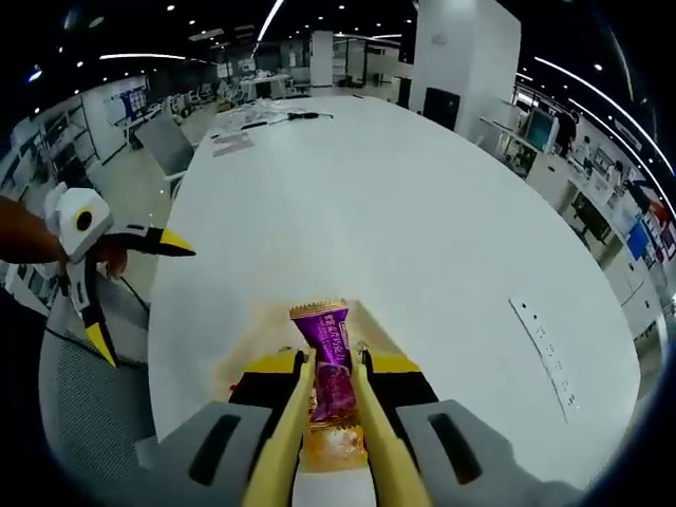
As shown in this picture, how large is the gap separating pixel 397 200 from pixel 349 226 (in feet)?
0.462

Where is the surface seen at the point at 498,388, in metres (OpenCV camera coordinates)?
(0.223, 0.182, 0.202)

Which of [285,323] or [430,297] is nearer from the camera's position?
[285,323]

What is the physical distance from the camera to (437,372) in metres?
0.230

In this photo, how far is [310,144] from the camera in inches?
25.60

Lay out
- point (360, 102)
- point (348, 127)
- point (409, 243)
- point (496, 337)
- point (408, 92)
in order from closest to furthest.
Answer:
1. point (496, 337)
2. point (409, 243)
3. point (348, 127)
4. point (360, 102)
5. point (408, 92)

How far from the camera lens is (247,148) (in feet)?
2.103

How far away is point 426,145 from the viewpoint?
708mm

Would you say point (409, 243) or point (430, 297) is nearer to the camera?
point (430, 297)

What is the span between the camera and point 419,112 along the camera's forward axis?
2351 millimetres

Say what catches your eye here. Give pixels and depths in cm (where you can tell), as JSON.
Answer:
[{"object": "flat white strip", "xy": [544, 349]}, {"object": "purple wrapped snack", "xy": [329, 356], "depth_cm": 12.1}, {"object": "round white table", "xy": [423, 211], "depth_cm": 43.3}]

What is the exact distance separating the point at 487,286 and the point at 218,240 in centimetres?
48.1

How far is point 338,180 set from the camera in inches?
19.71

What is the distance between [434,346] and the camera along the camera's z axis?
0.829 feet

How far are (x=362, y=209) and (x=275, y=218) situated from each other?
16.9 centimetres

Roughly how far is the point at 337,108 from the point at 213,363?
125.1 cm

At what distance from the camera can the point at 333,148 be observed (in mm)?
626

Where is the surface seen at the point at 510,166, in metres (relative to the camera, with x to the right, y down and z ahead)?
(2.193, -1.107, 1.976)
